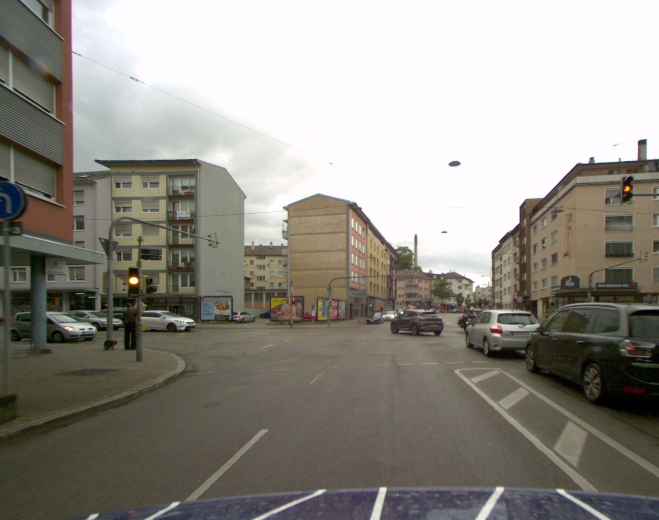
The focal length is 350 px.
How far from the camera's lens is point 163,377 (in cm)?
936

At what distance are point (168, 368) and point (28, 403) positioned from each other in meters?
4.57

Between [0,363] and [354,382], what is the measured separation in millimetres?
10385

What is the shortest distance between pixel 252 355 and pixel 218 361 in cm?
131

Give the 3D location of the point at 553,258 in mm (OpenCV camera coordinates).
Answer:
(28866, -403, 41099)

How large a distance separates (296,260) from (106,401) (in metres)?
50.3

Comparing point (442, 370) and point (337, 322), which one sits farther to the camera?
point (337, 322)

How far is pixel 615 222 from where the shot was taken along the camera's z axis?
109 feet

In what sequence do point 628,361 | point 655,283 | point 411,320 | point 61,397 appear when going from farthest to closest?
point 655,283
point 411,320
point 61,397
point 628,361

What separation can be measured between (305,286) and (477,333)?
151 ft

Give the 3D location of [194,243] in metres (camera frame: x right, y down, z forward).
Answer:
(-14.70, -1.45, 42.60)

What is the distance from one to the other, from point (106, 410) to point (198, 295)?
36587mm

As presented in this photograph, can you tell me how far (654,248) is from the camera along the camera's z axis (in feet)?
103

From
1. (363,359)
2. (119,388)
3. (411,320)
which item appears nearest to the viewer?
(119,388)

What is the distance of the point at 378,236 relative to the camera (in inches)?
2949

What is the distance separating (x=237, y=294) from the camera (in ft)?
163

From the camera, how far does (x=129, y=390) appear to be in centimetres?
796

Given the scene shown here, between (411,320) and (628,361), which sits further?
(411,320)

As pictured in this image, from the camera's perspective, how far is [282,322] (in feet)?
128

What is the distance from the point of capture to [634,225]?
3246 centimetres

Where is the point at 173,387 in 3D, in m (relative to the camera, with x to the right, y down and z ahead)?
(-3.74, 3.16, 8.78)

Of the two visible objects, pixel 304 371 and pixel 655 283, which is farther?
pixel 655 283

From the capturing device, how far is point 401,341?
52.9ft
